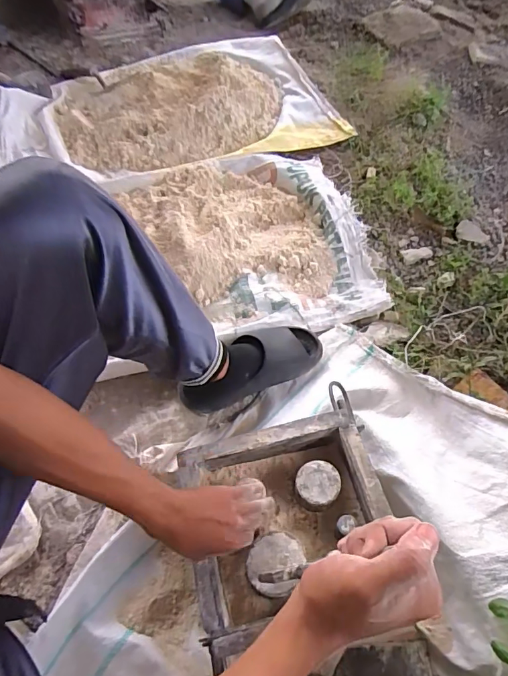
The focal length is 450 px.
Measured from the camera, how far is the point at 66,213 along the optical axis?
359mm

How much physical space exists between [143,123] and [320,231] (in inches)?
19.94

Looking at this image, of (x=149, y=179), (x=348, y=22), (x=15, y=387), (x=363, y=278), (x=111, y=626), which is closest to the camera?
(x=15, y=387)

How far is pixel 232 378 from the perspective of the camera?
2.440 ft

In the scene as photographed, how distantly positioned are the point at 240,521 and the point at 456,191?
909mm

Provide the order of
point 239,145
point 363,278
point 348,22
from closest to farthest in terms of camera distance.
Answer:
1. point 363,278
2. point 239,145
3. point 348,22

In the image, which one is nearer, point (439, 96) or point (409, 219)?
point (409, 219)

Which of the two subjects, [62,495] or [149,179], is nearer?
[62,495]

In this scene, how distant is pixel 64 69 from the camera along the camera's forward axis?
1.328m

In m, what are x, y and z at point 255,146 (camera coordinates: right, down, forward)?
(0.010, -0.448, 1.125)

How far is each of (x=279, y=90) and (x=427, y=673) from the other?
1307 millimetres

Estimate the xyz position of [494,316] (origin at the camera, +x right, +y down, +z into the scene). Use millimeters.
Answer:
(464, -36, 836)

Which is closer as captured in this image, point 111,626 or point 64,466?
point 64,466

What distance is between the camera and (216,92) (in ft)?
3.703

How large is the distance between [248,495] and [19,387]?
293 millimetres

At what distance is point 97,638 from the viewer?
1.829 ft

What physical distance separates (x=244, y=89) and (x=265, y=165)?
0.848ft

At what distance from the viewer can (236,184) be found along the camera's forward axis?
3.455ft

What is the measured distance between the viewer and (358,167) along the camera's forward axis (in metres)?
1.127

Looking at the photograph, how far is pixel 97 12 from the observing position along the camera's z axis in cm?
133.8

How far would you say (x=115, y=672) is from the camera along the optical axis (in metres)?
0.550

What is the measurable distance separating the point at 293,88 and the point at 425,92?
0.344 metres

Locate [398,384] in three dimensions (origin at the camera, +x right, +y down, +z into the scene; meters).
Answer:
(0.245, 0.083, 0.735)
